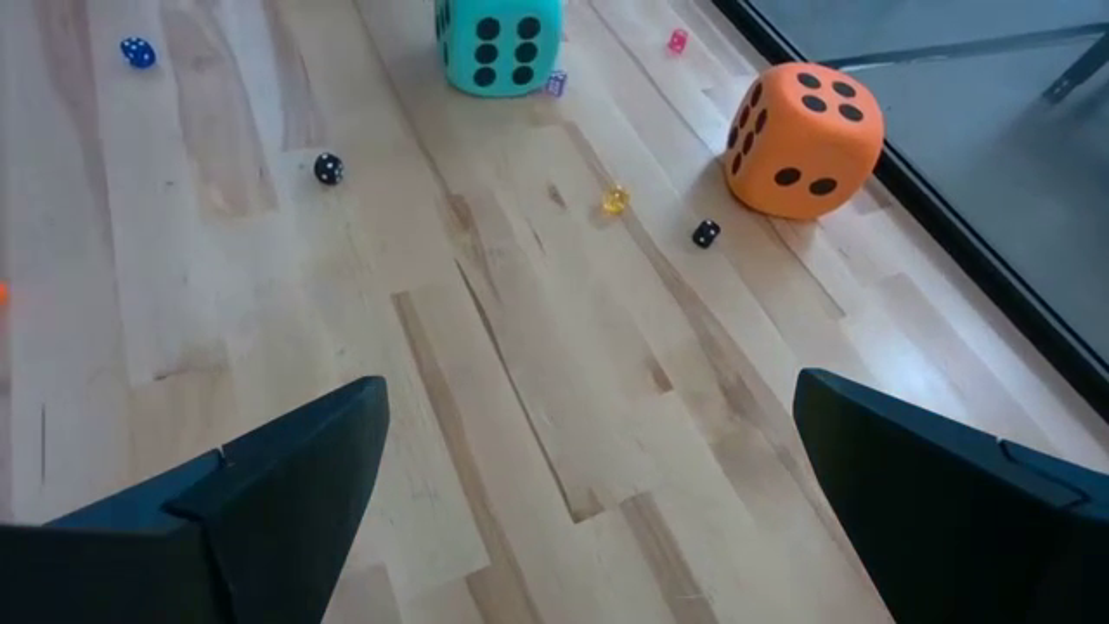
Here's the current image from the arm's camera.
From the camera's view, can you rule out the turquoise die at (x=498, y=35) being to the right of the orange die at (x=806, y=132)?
yes

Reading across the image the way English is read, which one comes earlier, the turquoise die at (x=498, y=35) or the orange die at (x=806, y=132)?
the turquoise die

